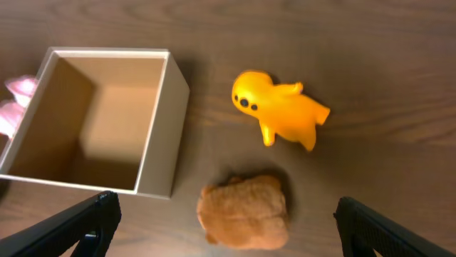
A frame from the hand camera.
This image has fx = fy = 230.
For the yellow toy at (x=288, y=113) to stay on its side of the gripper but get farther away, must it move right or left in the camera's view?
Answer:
Right
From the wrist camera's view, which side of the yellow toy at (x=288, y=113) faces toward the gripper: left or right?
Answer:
Left
